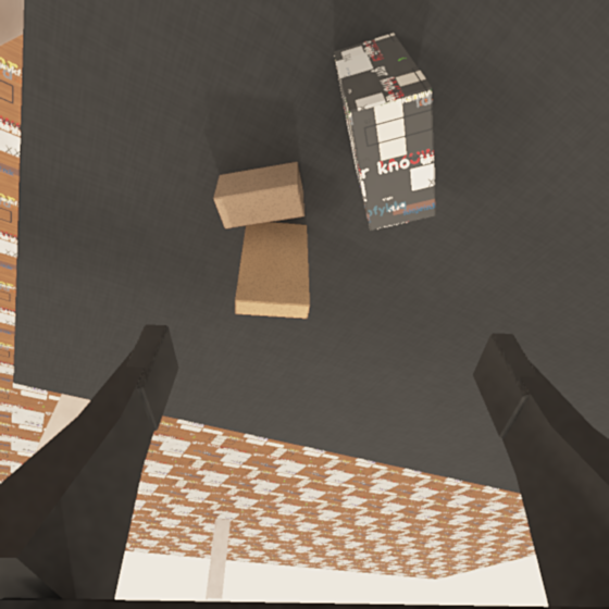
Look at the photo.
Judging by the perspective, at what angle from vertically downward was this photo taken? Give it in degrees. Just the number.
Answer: 46
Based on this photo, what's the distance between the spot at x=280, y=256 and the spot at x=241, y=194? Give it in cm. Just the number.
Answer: 4.8
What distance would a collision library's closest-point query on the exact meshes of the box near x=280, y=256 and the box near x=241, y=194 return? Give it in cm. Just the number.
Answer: 1.5
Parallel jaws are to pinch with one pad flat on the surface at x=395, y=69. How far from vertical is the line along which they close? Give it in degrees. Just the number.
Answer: 90
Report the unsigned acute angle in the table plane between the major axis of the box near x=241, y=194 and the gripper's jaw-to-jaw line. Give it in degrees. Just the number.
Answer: 11
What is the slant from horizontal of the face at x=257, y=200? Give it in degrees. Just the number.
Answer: 0
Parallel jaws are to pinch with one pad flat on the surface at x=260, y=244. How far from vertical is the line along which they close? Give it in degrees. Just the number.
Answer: 90
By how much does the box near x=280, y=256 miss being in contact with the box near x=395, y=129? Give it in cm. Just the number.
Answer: 6.3
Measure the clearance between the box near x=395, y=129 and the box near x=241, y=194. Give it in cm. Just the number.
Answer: 3.6
